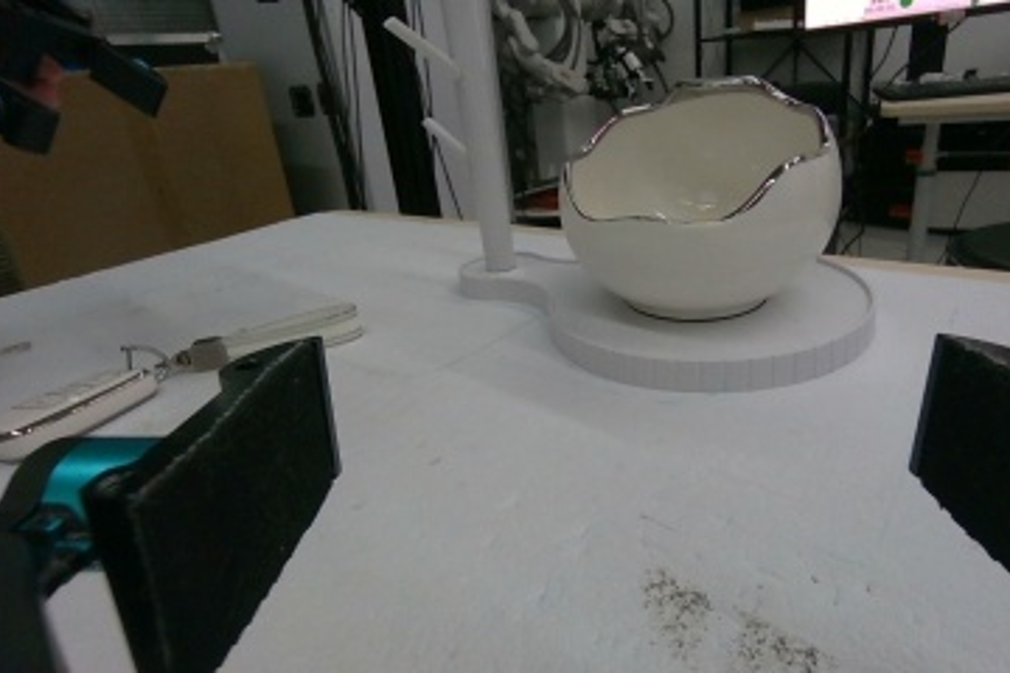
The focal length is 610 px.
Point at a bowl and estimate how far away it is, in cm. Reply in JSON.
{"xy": [699, 189], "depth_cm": 32.4}
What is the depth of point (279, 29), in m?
1.880
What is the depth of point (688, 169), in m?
0.325
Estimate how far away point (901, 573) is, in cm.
16.2
